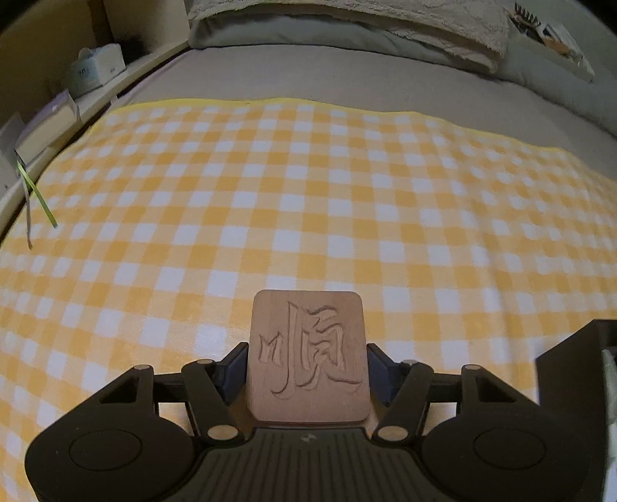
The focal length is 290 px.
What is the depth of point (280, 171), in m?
0.247
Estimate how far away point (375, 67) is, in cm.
42.6
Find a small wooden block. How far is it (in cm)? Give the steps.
Pixel: (306, 358)
Edges: (248, 357), (367, 357)
Span in pixels = 367 - 248 = 119 px
Actual span ~ 5.8 cm
Distance = focal length * actual span / span in pixels = 290 * 5.8 / 119 = 14.1 cm
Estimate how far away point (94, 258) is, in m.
0.190
